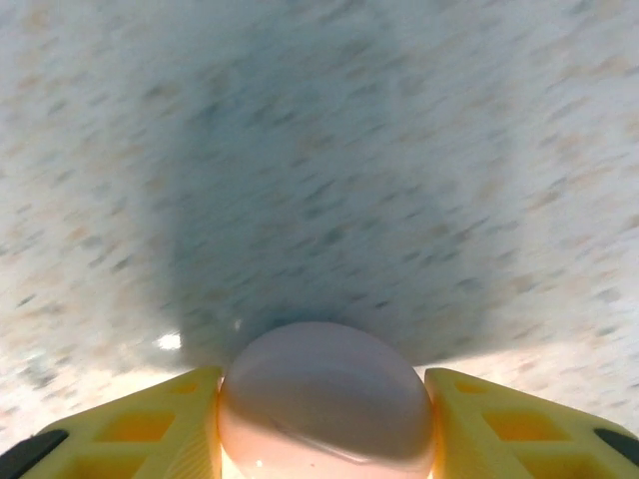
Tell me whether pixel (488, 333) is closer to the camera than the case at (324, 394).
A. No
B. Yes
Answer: A.
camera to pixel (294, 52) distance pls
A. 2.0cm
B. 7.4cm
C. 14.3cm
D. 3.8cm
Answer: B.
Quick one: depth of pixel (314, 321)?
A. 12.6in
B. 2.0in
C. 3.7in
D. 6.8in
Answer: C.
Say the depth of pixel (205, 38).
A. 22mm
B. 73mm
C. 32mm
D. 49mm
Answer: B.
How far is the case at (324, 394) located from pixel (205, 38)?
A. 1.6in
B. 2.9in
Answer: B.
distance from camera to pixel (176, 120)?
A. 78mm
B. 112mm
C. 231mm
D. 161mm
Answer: A.
